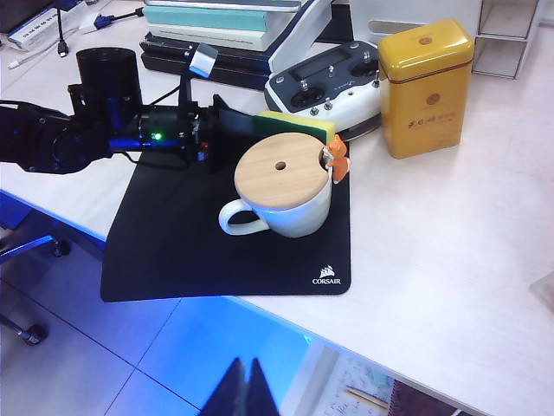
The range from the camera to the cleaning sponge located at (294, 127) is 45.9 centimeters.
The physical length of the yellow tin box located at (426, 86) comes to roughly 14.3 centimeters.
The distance of the lidded white mug located at (279, 195) from the yellow tin box located at (426, 86) is about 18.9 centimeters.
Between the grey handheld controller located at (333, 86) and the yellow tin box located at (426, 86), the one more in the foreground is the yellow tin box.
